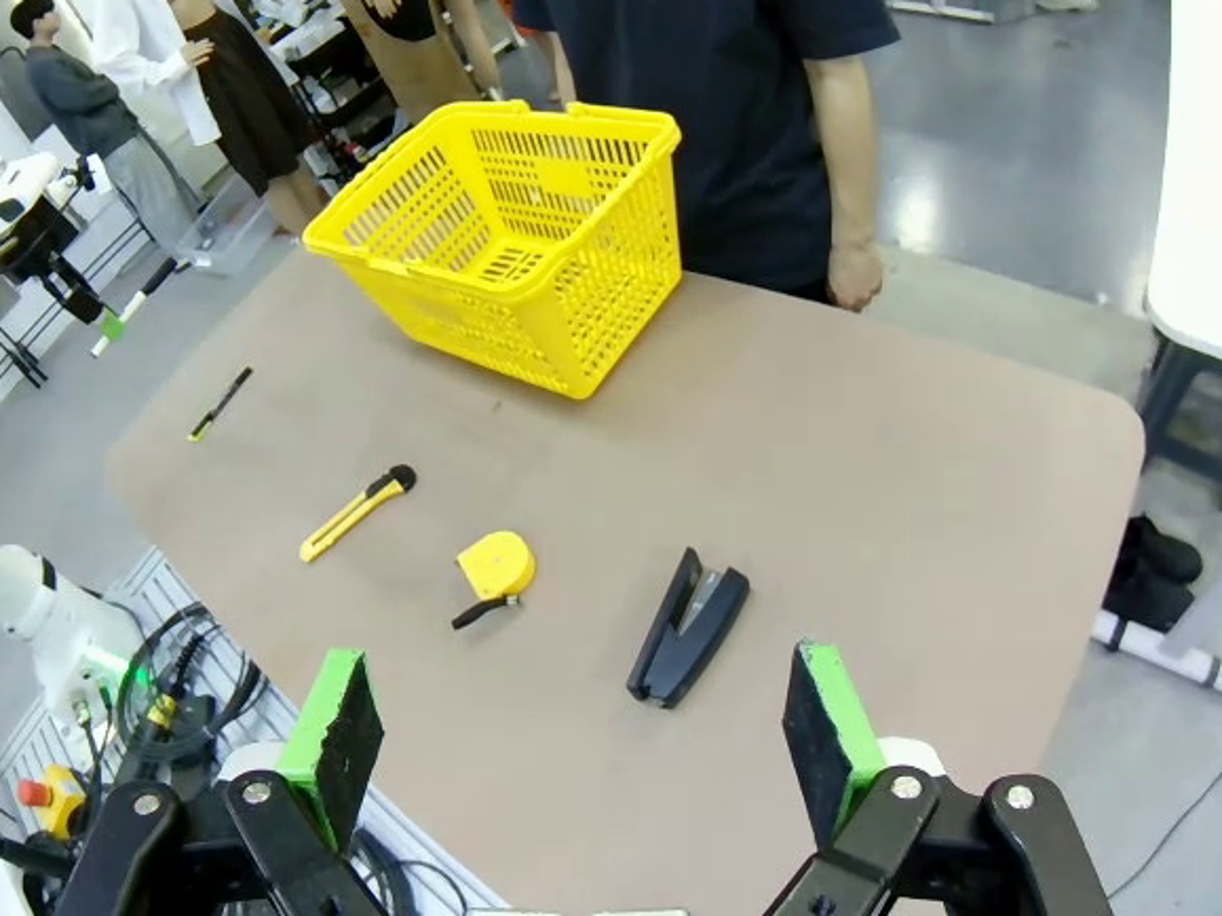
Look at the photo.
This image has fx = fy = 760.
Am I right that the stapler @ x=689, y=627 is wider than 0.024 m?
yes
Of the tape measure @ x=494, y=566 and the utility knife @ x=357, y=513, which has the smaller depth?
the tape measure
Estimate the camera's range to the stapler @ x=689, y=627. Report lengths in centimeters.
about 54 cm
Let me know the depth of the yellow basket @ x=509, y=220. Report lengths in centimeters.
about 93 cm
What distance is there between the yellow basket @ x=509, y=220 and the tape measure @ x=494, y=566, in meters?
about 0.48 m
